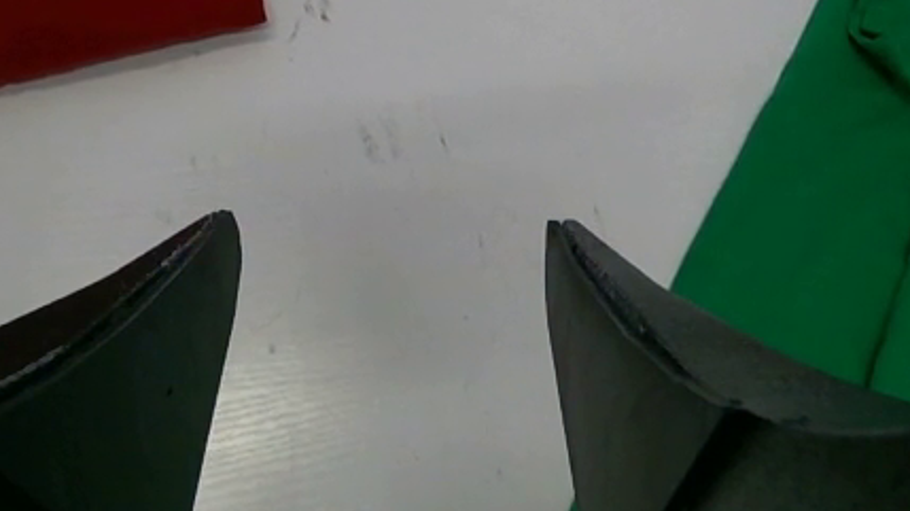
[request] Sideways move to line up with the green cloth near (898, 234), please. No need to be exact. Write numbers in words.
[reply] Twenty-six centimetres right.
[request] what's the forward distance to the green cloth near (898, 234) from the fingertips along the approach axis
No need to be exact. Write numbers in words.
[reply] Sixteen centimetres.
